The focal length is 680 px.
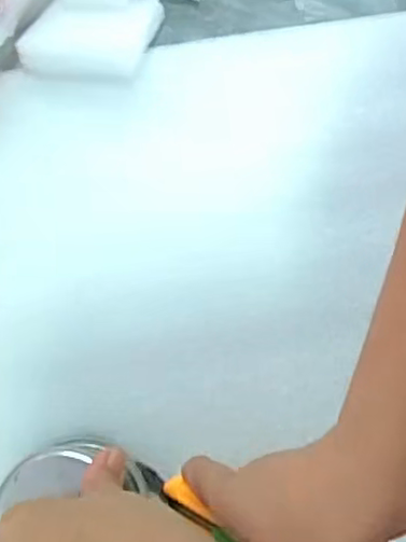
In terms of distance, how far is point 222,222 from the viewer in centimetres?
44.5

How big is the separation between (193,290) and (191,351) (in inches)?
1.53

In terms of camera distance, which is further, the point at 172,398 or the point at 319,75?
the point at 319,75

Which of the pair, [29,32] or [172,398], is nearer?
[172,398]

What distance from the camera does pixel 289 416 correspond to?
1.301 feet

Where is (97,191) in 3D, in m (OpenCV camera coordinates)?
(-0.069, -0.053, 0.449)

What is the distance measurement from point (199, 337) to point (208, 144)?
130mm

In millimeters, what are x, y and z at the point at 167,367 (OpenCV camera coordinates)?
(-21, 58, 420)

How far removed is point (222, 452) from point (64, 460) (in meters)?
0.09

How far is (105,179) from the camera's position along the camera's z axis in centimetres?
45.0

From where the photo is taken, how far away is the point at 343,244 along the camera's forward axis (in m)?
0.43

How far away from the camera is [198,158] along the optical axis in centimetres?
45.5

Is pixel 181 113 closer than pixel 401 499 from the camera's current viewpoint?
No

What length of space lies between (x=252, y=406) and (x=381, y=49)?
0.26 meters

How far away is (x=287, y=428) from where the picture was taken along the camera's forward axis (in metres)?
0.39

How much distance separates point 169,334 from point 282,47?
21.4cm

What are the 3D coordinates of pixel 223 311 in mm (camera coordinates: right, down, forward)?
(13, 25, 427)

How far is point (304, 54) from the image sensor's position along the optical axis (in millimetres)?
469

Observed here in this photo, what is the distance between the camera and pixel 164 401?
16.23 inches

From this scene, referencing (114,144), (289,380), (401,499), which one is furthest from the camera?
(114,144)

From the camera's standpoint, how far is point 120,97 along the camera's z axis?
46.1 centimetres

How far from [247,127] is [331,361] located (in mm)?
167

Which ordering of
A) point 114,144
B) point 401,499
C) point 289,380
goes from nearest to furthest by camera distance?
point 401,499, point 289,380, point 114,144
